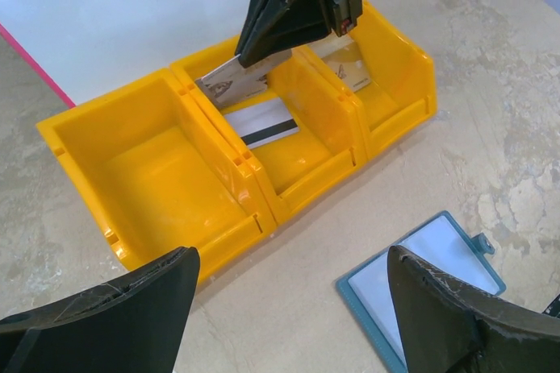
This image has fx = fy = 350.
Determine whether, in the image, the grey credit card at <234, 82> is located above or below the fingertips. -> Above
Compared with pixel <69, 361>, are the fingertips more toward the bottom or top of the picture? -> Top
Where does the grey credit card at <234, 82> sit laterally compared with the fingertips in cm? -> 7.4 cm to the left
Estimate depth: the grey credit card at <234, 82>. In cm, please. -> About 37.6 cm
